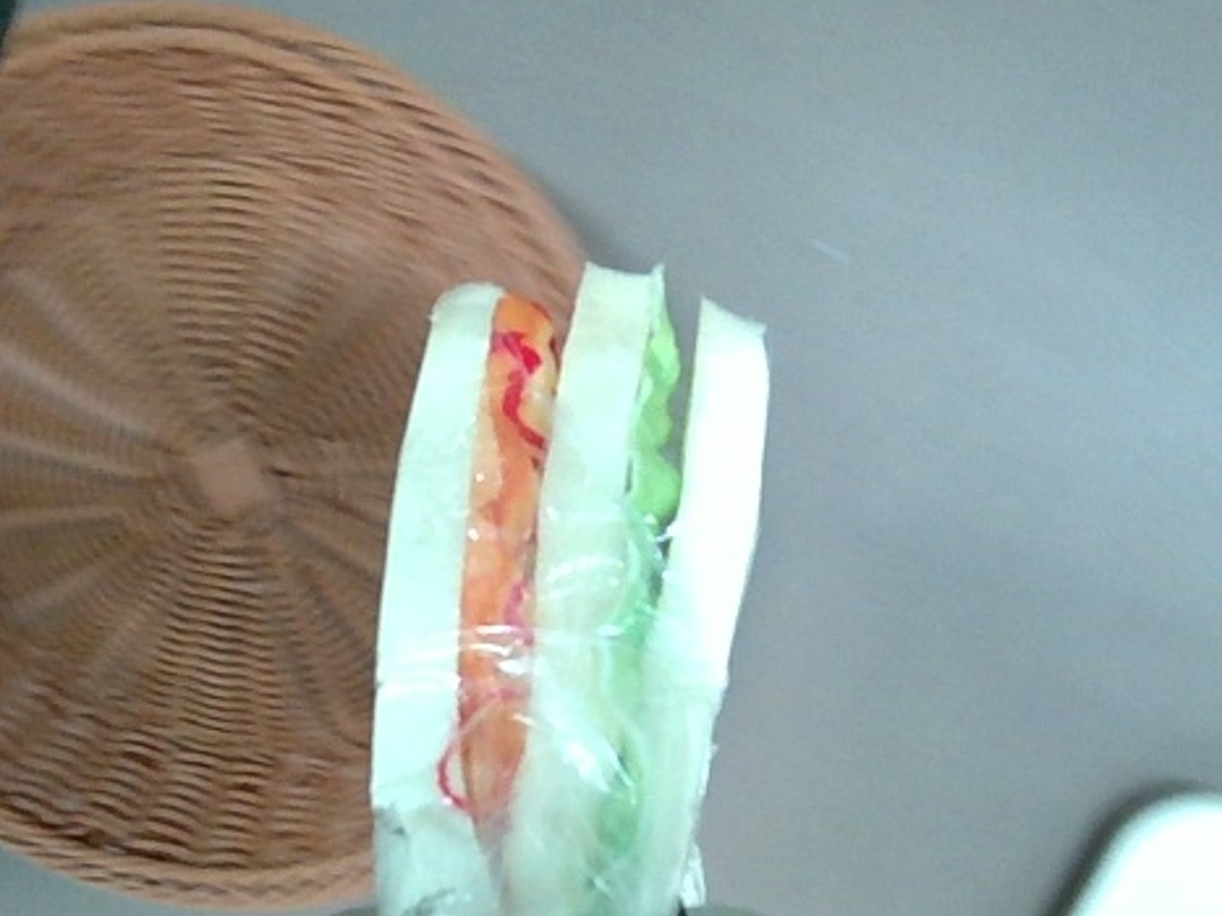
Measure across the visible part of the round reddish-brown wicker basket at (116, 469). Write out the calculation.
Actual span ≈ 28.5 cm
Edges: (4, 840), (293, 26)
Span in pixels = √((293 − 4)² + (840 − 26)²) = 864 px
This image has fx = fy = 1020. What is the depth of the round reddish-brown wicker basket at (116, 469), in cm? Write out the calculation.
Distance from the camera = focal length × actual span / span in pixels = 1020 × 28.5 / 864 = 33.6 cm
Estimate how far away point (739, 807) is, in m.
0.392
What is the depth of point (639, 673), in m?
0.113
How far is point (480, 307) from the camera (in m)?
0.133
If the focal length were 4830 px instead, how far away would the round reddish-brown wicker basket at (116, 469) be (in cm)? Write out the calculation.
Distance from the camera = focal length × actual span / span in pixels = 4830 × 28.5 / 864 = 159.3 cm
